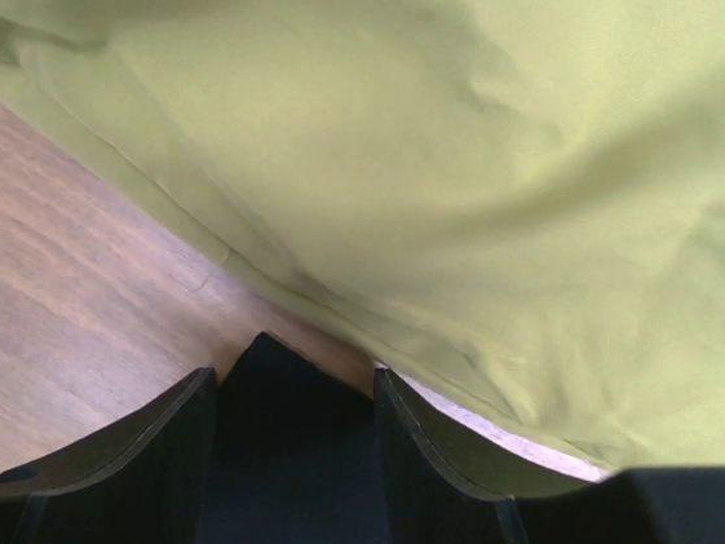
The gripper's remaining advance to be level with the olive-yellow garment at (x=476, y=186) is 1.1 cm.
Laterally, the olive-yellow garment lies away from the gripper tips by 4.2 cm to the right.
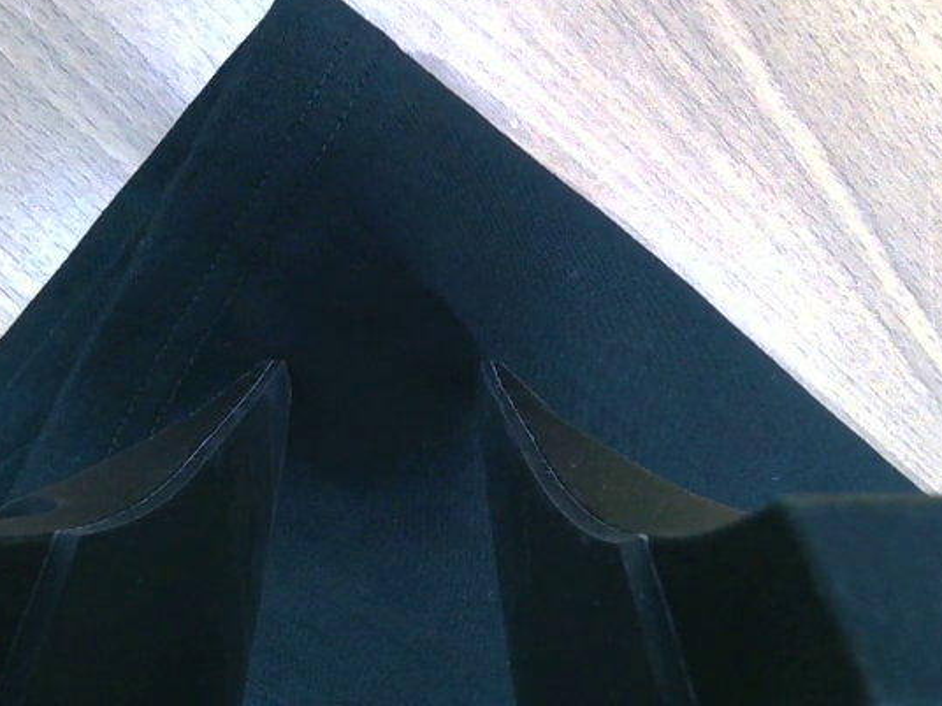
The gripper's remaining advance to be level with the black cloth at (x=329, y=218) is 2.7 cm.
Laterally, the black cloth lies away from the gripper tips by 1.1 cm to the left.
